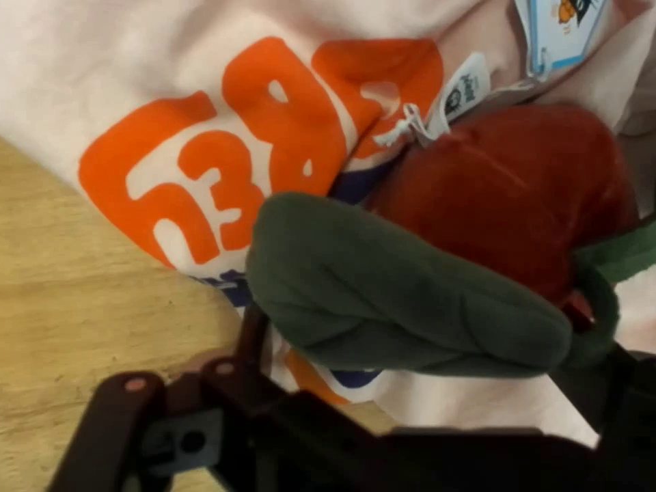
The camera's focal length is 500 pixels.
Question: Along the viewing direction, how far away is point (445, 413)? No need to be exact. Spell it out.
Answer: Twenty-one centimetres

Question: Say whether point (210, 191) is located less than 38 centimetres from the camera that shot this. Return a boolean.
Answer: True

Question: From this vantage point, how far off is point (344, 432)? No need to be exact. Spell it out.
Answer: Nine centimetres

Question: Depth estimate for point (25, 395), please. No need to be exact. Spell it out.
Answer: Twenty-two centimetres

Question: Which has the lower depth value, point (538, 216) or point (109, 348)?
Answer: Point (538, 216)

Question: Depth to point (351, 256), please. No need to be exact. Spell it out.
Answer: Eleven centimetres

